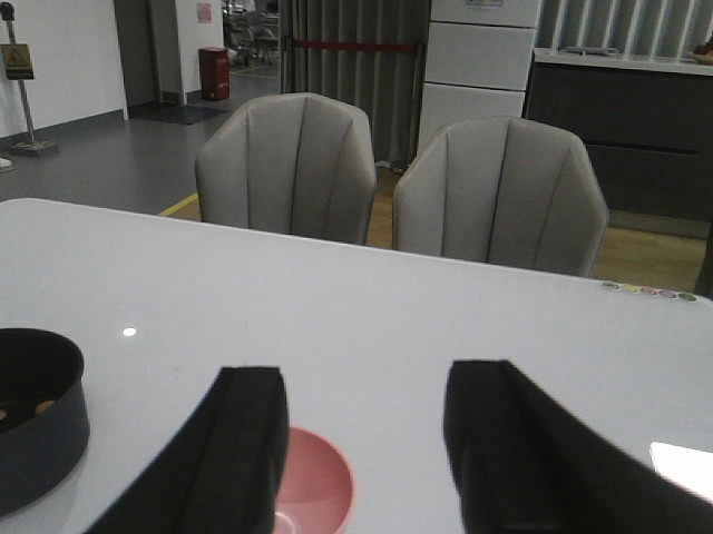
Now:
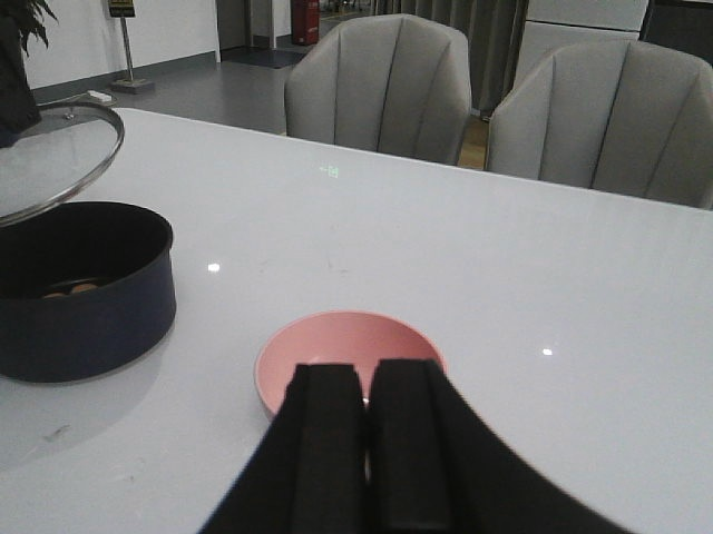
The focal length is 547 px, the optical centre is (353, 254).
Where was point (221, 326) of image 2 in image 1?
[136, 445]
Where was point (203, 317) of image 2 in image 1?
[117, 437]
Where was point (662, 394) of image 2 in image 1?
hidden
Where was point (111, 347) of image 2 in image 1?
[23, 487]
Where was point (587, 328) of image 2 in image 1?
hidden
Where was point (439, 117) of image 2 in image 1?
[347, 189]
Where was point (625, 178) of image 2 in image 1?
[517, 241]
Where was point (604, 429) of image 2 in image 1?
hidden
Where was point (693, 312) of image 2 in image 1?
[572, 384]
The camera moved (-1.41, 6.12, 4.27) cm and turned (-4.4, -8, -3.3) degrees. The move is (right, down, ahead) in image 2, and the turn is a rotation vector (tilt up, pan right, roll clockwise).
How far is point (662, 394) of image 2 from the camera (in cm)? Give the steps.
Match in image 1: hidden, so can't triangulate
Estimated depth: about 45.9 cm
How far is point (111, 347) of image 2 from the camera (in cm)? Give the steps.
Match in image 1: (23, 487)
Lens distortion: small
Corrected for the turn = (23, 487) rotated by (4.4, 8, 3.3) degrees = (116, 409)
Shift in y = 409 - 347 = 62 px
Pixels from centre = 409 - 254 = 155 px
Depth = (focal length * move down - pixels from centre * move ahead) / shift = (547 * 6.12 - 155 * 4.27) / 62 = (3347.64 - 661.85) / 62 = 2685.79 / 62 = 43.3 cm
